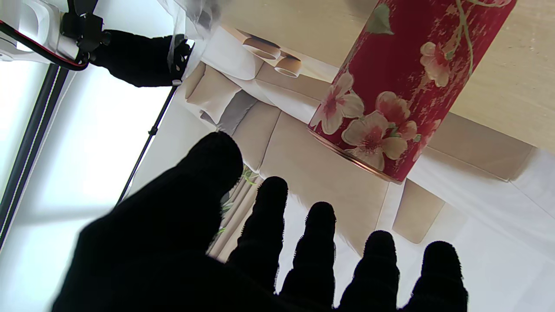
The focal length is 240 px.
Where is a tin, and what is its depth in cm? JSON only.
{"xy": [403, 82], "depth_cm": 17.3}
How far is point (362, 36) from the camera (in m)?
0.198
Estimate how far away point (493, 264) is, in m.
0.467
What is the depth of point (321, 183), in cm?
65.6
